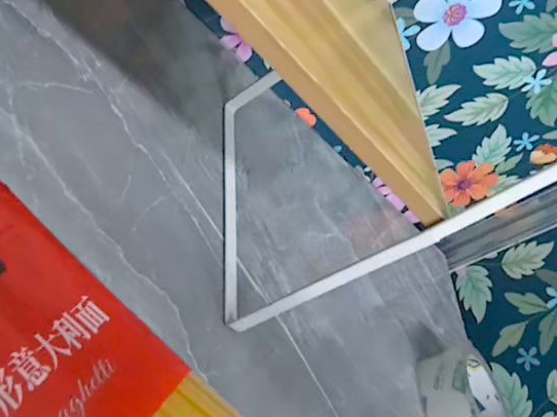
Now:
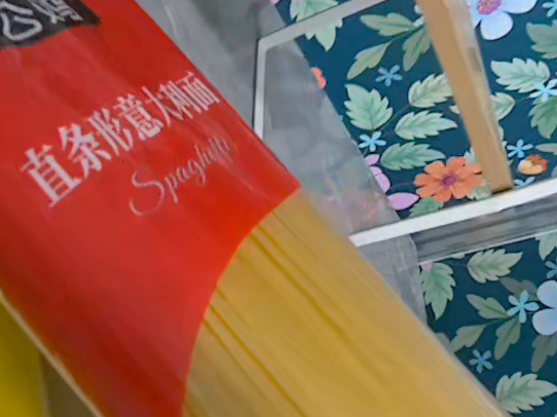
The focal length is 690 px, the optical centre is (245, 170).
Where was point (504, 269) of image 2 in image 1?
[538, 261]
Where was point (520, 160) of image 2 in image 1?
[530, 152]
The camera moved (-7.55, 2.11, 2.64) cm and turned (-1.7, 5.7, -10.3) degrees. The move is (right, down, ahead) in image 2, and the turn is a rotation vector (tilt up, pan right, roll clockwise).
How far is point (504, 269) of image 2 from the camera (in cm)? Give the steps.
Same point in image 1: (538, 261)
Lens distortion: small, but non-square pixels can throw off triangulation
Estimated depth ≈ 93.2 cm
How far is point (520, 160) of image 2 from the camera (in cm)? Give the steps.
Same point in image 1: (530, 152)
Lens distortion: small
Corrected for the turn = (530, 152) rotated by (1.7, -5.7, 10.3) degrees = (453, 176)
Parallax in x = 453 − 520 = -67 px
Pixels from centre = 453 − 245 = 208 px
Depth = (focal length × move right − pixels from centre × move ahead) ÷ parallax = (690 × (-7.55) − 208 × 2.64) ÷ (-67) = (-5209.5 − 549.12) ÷ (-67) = -5758.62 ÷ (-67) = 85.9 cm
